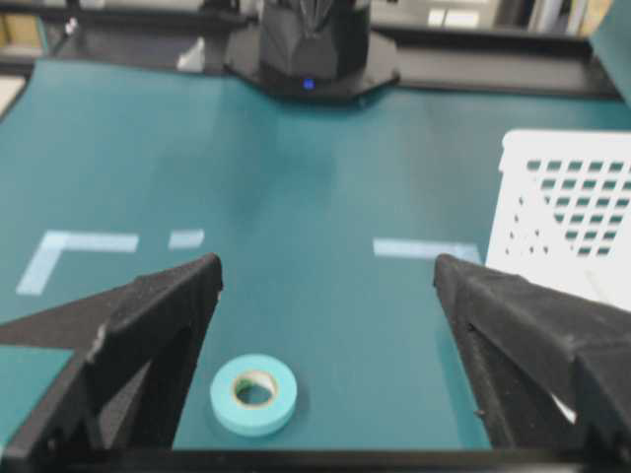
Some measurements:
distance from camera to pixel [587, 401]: 8.4 centimetres
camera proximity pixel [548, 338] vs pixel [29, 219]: pixel [548, 338]
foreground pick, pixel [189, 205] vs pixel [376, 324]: pixel [376, 324]
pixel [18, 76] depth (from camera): 73.0 centimetres
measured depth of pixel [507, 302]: 11.1 centimetres
